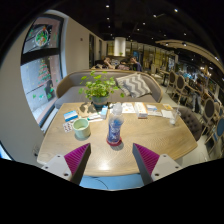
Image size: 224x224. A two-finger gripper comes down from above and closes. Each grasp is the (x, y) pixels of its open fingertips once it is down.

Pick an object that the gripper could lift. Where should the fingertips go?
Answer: [[108, 114], [126, 110]]

